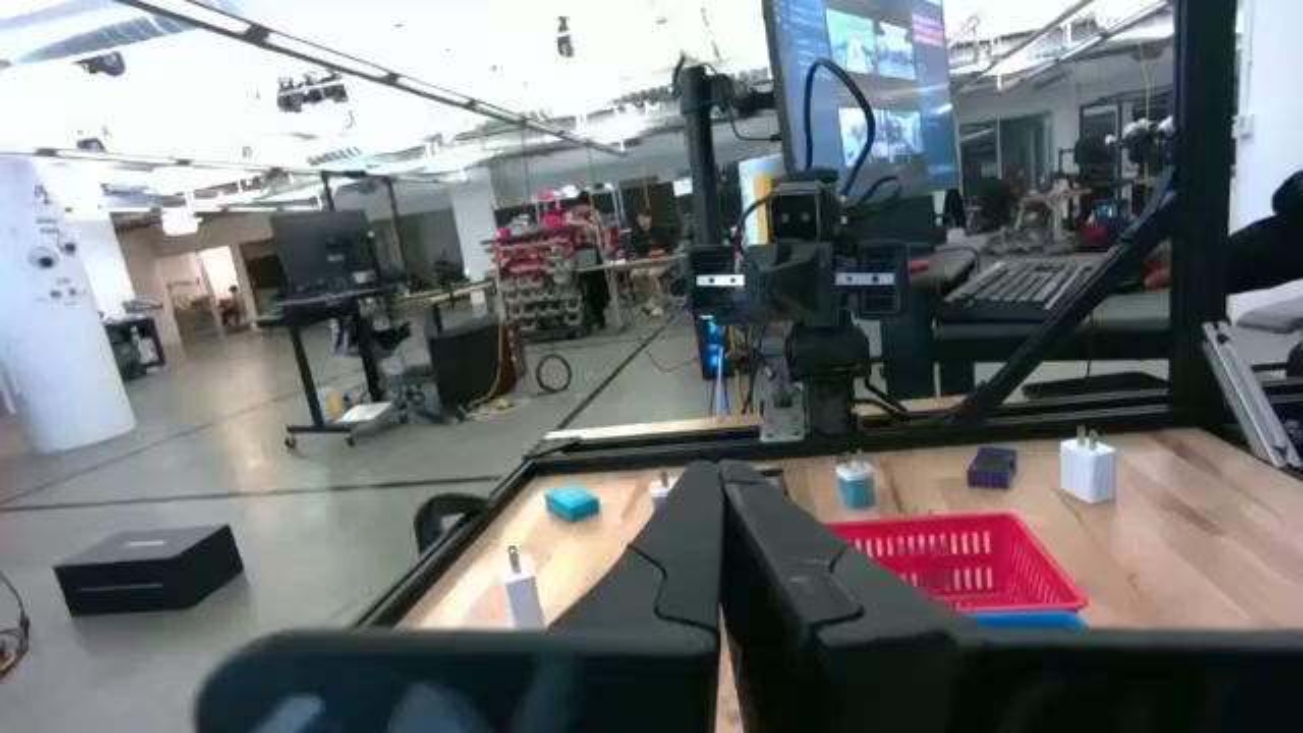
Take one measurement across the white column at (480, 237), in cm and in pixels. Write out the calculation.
Real size ~ 65.5 cm
Endpoints: (470, 186), (487, 269)
Size in pixels = sqrt((487 - 470)**2 + (269 - 186)**2) = 85 px
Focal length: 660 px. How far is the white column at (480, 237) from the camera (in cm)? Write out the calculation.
Depth = focal length * real size / size in pixels = 660 * 65.5 / 85 = 508.6 cm
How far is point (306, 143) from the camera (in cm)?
487.2
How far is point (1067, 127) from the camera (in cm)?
463.2
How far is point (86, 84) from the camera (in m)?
4.437
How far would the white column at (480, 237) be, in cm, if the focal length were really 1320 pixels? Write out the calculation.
Depth = focal length * real size / size in pixels = 1320 * 65.5 / 85 = 1017.2 cm
